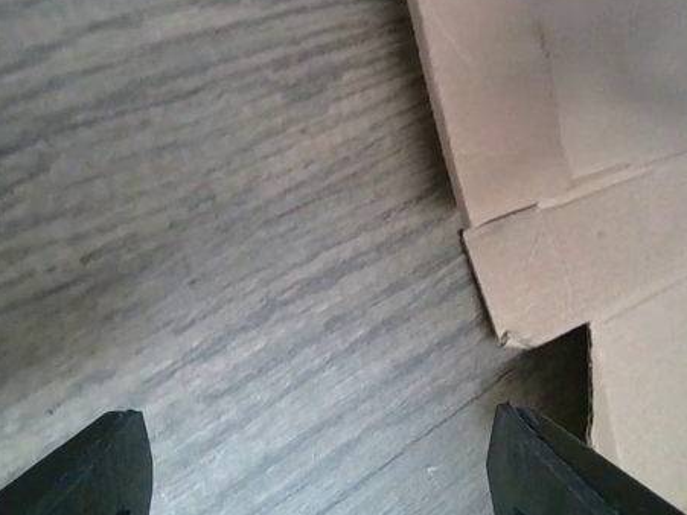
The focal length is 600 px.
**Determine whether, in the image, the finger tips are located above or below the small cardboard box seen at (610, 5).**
below

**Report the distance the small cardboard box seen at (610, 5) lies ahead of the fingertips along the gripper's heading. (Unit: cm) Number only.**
19.1

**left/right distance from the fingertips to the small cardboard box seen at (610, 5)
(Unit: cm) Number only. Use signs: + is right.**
12.2

